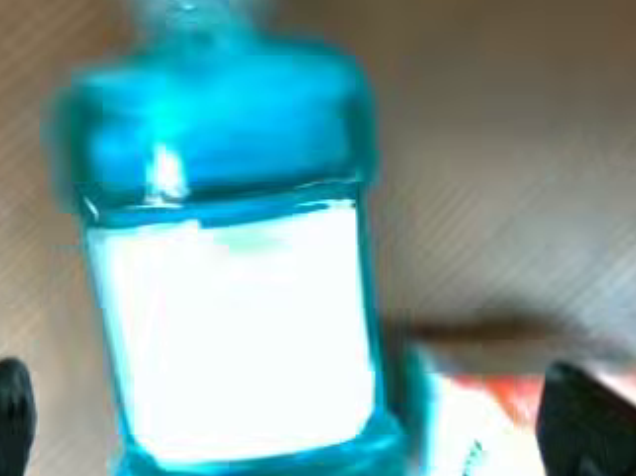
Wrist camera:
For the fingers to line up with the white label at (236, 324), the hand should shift 1.2 cm to the left.
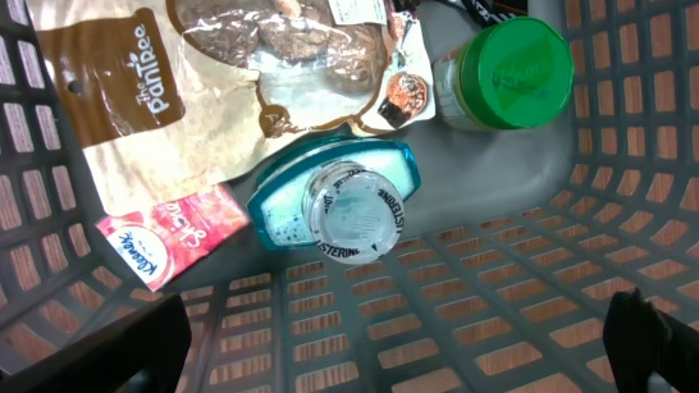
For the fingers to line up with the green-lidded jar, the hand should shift 6.4 cm to the right.
